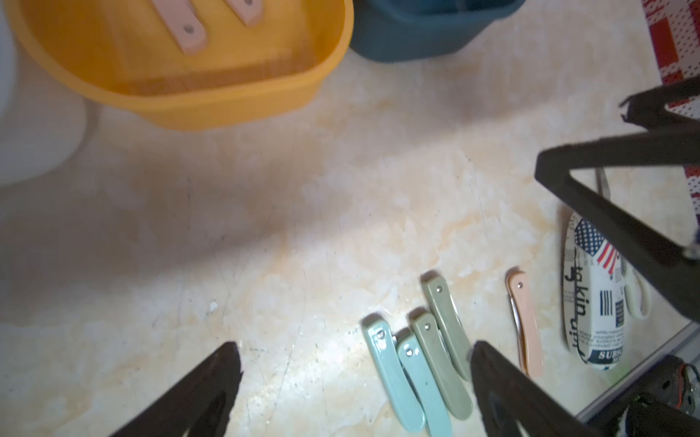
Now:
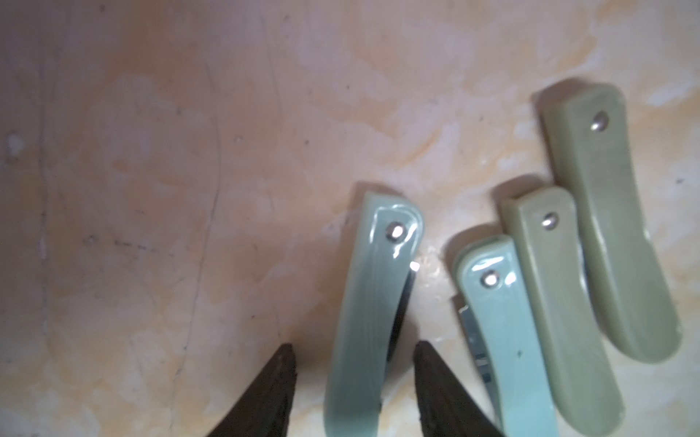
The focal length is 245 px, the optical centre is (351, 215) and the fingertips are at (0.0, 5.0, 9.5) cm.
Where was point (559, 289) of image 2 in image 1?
[435, 354]
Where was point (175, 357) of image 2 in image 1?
[269, 410]
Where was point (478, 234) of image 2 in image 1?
[403, 332]
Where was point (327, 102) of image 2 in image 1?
[349, 281]
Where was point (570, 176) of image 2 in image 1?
[432, 308]
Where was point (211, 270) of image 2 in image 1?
[294, 359]
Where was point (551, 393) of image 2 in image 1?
[443, 402]
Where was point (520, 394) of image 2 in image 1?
[430, 403]
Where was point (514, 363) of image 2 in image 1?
[425, 387]
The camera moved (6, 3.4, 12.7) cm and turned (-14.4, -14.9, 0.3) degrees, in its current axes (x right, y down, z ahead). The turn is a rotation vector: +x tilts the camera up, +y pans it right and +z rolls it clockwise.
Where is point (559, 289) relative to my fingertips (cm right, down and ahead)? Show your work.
Match in image 1: (435, 354)
Lens distortion: small
Without the rotation = (435, 354) rotated by (14.4, 14.9, -0.3) degrees = (502, 293)
Shift in x = 502 - 559 = -57 px
Pixels from centre = 502 - 351 = 151 px
Depth = (focal length × move right - pixels from centre × move ahead) / shift = (245 × 6 - 151 × 12.7) / (-57) = (1470 - 1917.7) / (-57) = -447.7 / (-57) = 7.9 cm
Right of the camera ≈ 6.7 cm
Down from the camera ≈ 2.2 cm
From the fingertips = (right, down, depth) - fingertips = (6.7, 2.2, 7.9) - (0.0, 5.0, 9.5) = (6.7, -2.8, -1.6) cm
Between the fingers? no
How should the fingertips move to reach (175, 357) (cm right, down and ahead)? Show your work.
Match in image 1: (269, 410)
Lens distortion: small
Without the rotation = (269, 410) rotated by (14.4, 14.9, -0.3) degrees = (343, 319)
Shift in x = 343 - 175 = 168 px
Pixels from centre = 343 - 351 = -8 px
Depth = (focal length × move right - pixels from centre × move ahead) / shift = (245 × 6 - (-8) × 12.7) / 168 = (1470 - (-101.6)) / 168 = 1571.6 / 168 = 9.4 cm
Right of the camera ≈ -6.7 cm
Down from the camera ≈ 5.1 cm
From the fingertips = (right, down, depth) - fingertips = (-6.7, 5.1, 9.4) - (0.0, 5.0, 9.5) = (-6.7, 0.1, -0.1) cm
Between the fingers? no
